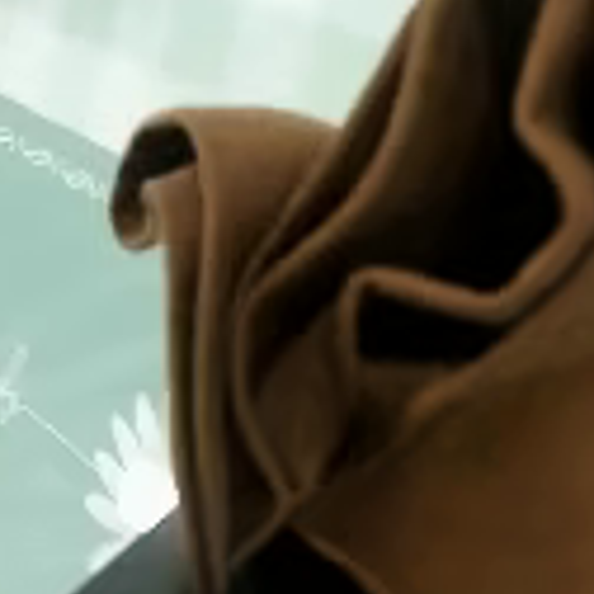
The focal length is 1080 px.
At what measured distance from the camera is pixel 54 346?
0.493 meters

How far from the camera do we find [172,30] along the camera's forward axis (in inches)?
17.13

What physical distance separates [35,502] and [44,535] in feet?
0.054

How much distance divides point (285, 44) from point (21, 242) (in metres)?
0.187

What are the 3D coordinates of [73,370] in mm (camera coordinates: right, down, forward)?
(-101, 33, 482)

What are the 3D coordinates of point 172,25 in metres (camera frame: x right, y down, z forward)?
(-0.050, -0.109, 0.435)

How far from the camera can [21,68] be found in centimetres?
51.1

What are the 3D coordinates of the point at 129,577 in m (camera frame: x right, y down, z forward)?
(-0.024, 0.040, 0.152)

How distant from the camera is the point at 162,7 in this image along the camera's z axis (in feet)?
1.439

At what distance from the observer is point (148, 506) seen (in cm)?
44.5

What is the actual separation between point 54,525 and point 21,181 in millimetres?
165

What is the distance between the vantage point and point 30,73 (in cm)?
50.5

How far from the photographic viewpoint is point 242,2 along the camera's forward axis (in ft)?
1.334

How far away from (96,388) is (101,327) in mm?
27

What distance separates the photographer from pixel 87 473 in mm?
476

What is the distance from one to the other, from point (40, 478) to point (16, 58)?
202mm

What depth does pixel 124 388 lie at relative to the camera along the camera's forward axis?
45.6 cm
